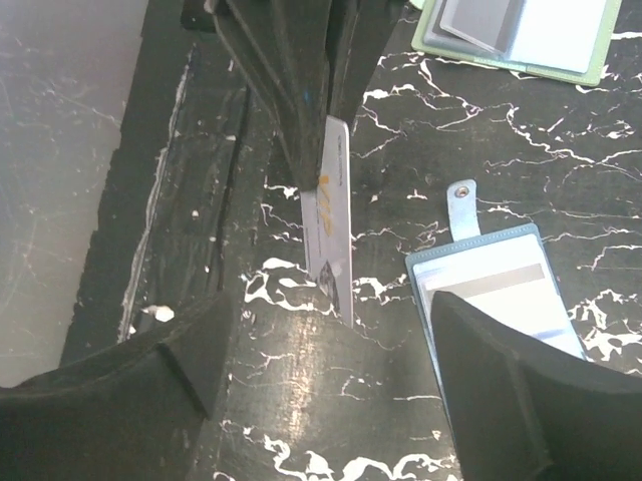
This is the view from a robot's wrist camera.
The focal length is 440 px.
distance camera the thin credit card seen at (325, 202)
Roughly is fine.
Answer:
I'd say 18 cm.
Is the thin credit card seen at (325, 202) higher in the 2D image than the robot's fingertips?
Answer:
Yes.
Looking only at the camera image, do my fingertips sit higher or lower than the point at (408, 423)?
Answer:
The fingertips are higher in the camera image.
